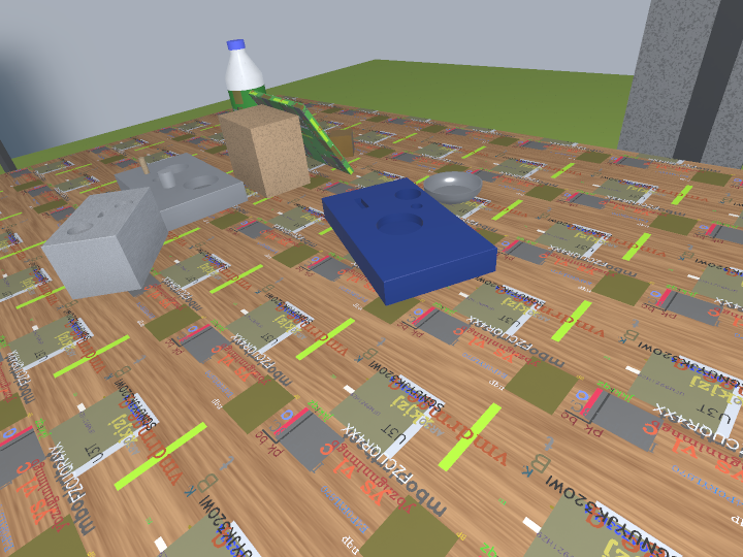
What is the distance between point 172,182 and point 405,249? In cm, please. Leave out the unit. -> 40.0
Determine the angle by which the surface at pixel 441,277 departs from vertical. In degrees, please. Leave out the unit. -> 0
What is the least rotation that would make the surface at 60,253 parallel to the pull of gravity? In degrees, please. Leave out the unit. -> 0
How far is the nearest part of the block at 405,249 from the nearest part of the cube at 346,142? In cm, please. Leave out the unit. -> 20.1
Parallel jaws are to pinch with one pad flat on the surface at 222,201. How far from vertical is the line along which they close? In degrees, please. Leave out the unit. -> 90
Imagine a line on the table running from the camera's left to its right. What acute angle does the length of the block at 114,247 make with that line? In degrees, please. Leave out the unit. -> 82
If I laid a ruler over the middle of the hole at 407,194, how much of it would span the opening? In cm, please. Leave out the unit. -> 3.4
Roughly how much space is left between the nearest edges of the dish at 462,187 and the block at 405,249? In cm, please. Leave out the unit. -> 1.4
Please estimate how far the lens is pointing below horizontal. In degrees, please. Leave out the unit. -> 35
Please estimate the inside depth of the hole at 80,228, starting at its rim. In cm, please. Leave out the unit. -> 0.7
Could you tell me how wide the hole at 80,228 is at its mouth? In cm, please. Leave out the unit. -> 2.6
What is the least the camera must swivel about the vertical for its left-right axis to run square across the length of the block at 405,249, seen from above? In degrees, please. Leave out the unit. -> 17
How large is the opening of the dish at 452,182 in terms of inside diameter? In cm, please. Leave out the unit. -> 7.6
